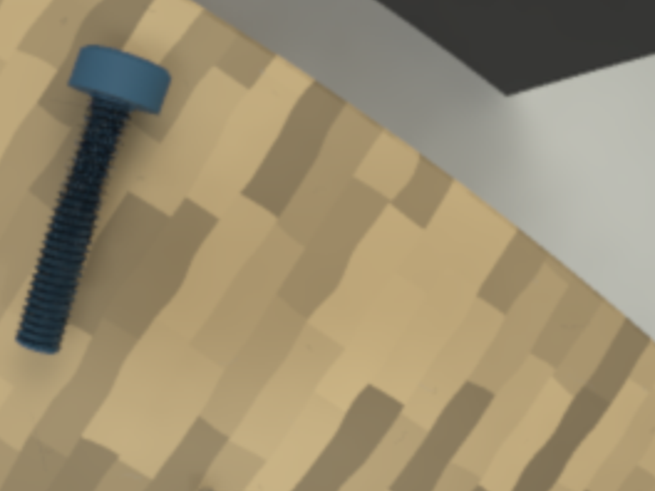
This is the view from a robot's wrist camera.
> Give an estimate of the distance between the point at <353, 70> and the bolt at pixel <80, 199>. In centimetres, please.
85.2 centimetres
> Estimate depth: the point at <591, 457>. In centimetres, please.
26.3 centimetres
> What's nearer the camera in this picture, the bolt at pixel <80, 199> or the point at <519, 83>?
the bolt at pixel <80, 199>
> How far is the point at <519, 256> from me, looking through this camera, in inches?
9.9 inches
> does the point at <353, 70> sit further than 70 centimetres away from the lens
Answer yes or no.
yes
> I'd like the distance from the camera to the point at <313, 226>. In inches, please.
9.4 inches
